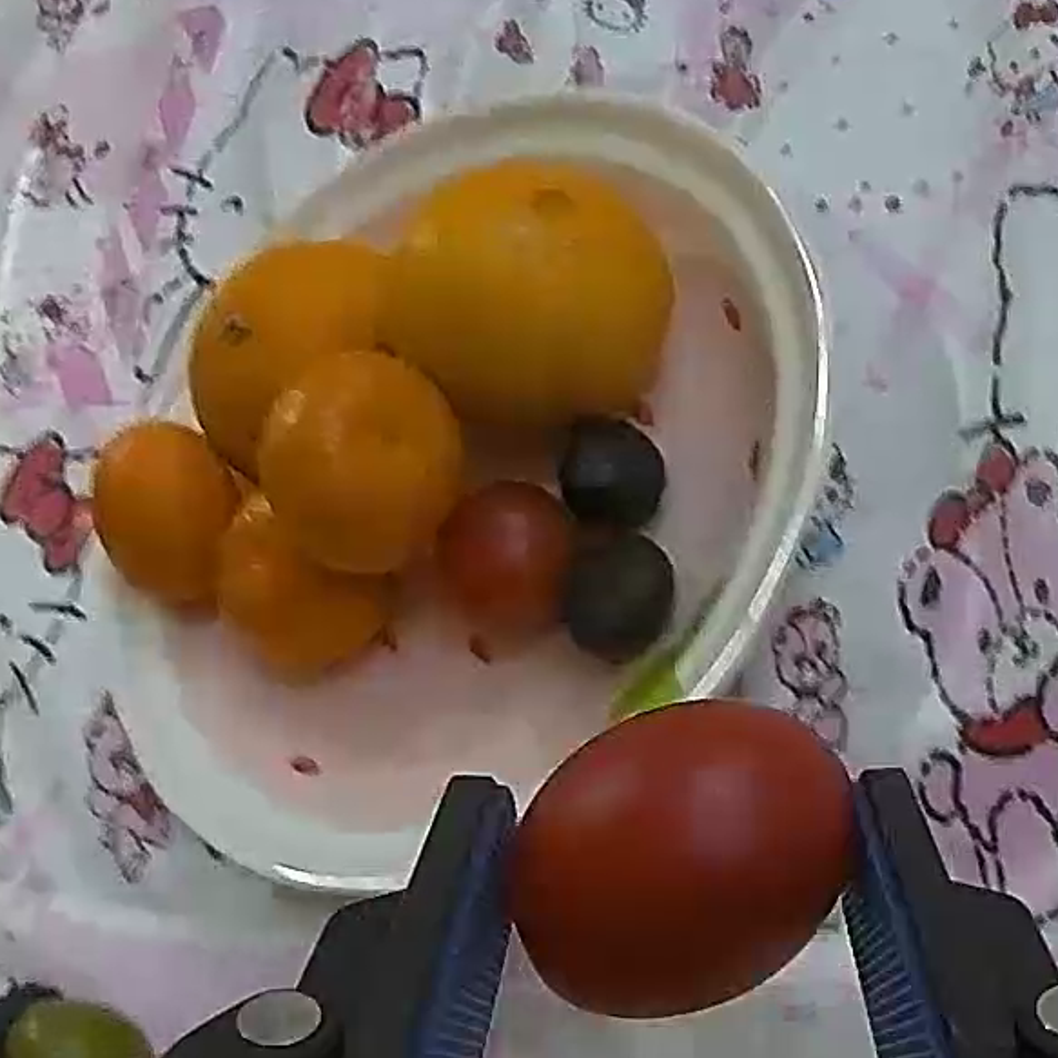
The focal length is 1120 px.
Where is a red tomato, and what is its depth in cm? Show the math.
Position in the image: (686, 842)
Opposite edges: (520, 938), (846, 774)
Size in the image = √((846 − 520)² + (938 − 774)²) = 365 px
True size ≈ 3.8 cm
Depth = focal length × true size / size in the image = 1120 × 3.8 / 365 = 11.7 cm
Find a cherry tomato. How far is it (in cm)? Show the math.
Position in the image: (505, 539)
Opposite edges: (487, 632), (519, 481)
Size in the image = √((519 − 487)² + (632 − 481)²) = 154 px
True size ≈ 3.2 cm
Depth = focal length × true size / size in the image = 1120 × 3.2 / 154 = 23.3 cm
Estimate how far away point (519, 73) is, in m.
0.29
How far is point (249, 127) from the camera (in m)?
0.34
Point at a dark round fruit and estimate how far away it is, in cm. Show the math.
Position in the image: (616, 597)
Opposite edges: (618, 532), (618, 659)
Size in the image = 659 − 532 = 127 px
True size ≈ 2.5 cm
Depth = focal length × true size / size in the image = 1120 × 2.5 / 127 = 22.0 cm
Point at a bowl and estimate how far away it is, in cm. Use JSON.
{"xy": [314, 786], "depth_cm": 23.8}
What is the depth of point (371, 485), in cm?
21.3
